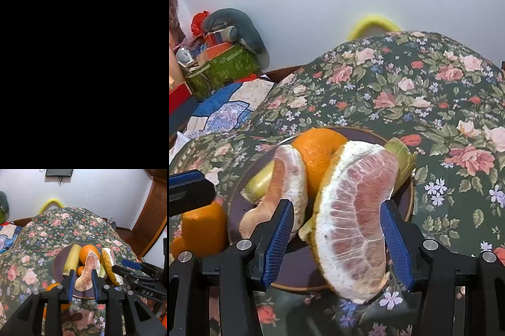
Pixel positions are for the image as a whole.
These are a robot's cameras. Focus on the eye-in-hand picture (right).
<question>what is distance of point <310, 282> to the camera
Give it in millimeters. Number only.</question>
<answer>143</answer>
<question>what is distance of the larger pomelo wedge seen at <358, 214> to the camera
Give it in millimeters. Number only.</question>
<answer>133</answer>
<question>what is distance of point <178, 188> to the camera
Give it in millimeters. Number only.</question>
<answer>103</answer>
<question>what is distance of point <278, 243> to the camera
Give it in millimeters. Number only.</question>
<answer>87</answer>
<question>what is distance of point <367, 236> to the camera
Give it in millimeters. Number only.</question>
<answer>131</answer>
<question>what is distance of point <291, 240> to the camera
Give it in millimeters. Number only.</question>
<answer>185</answer>
